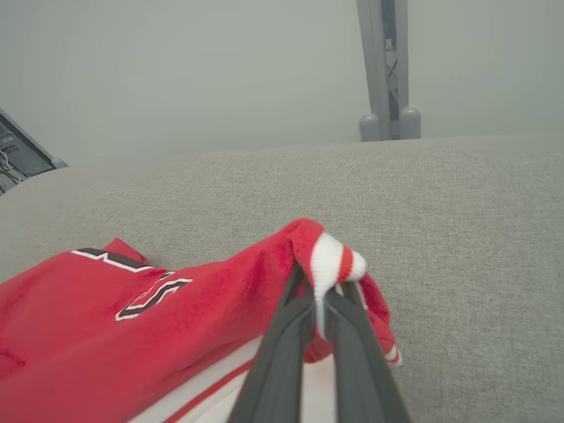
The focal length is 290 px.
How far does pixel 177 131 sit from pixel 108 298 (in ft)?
1.98

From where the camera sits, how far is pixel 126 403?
0.459 ft

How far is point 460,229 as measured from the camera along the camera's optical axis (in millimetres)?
189

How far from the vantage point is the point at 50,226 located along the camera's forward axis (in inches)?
15.20

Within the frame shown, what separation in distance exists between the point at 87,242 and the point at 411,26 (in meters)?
0.53

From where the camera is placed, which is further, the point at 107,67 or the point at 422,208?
the point at 107,67

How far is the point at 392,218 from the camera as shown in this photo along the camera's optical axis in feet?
0.70

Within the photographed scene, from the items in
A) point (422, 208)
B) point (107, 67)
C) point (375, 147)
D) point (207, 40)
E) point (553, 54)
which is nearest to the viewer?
point (422, 208)

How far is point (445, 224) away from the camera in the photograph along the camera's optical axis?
196 millimetres

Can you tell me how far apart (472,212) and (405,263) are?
67 millimetres

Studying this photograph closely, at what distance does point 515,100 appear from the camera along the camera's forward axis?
0.45 m

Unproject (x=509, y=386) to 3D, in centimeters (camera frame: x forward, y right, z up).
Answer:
(11.9, 11.1, -8.5)

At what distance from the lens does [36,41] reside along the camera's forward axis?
67.2 centimetres

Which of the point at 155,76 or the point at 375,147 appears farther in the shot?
the point at 155,76

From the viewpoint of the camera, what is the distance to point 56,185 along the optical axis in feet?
1.57

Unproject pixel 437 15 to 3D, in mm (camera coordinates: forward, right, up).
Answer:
(420, 231, 293)

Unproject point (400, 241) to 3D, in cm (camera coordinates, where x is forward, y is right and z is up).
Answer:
(19.7, 8.5, -2.2)

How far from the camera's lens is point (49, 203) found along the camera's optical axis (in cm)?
43.7

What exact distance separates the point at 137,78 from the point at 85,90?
16.3cm

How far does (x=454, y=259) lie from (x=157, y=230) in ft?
0.88

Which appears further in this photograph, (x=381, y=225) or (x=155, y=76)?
(x=155, y=76)

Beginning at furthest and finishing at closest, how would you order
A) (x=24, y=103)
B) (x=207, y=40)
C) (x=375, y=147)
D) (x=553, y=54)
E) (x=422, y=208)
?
(x=24, y=103) → (x=207, y=40) → (x=553, y=54) → (x=375, y=147) → (x=422, y=208)

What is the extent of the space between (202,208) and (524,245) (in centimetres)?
27.2
